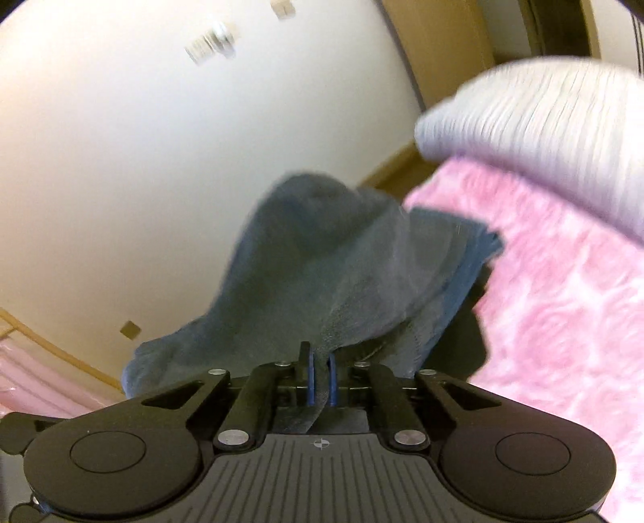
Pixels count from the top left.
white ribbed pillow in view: Yes
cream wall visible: Yes
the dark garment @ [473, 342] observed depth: 0.34m
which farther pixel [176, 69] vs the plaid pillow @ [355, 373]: No plaid pillow in view
